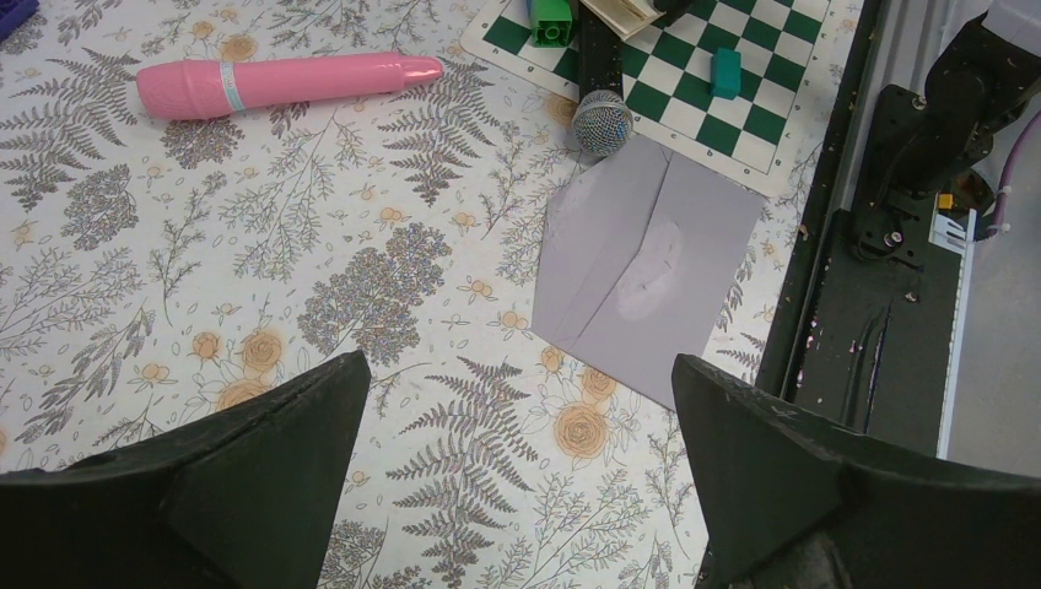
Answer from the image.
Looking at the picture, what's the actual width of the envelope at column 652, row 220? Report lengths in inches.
6.4 inches

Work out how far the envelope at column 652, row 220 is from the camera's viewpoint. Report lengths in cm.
The camera is 45.4 centimeters from the envelope at column 652, row 220.

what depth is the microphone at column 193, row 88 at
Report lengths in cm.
The camera is 40.3 centimeters from the microphone at column 193, row 88.

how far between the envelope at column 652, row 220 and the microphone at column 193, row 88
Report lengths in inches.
About 15.0 inches, straight-line.

